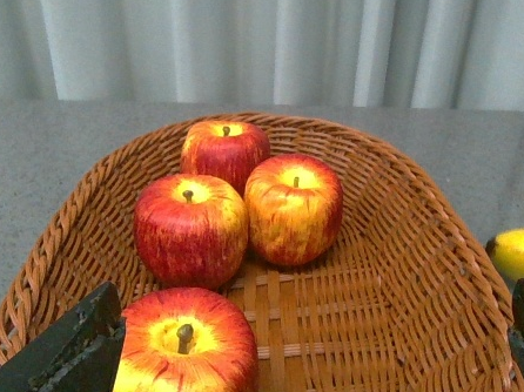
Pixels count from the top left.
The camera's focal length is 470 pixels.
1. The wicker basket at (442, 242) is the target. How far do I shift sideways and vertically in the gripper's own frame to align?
3.7in right and 3.7in down
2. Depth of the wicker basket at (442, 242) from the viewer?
roughly 10.7in
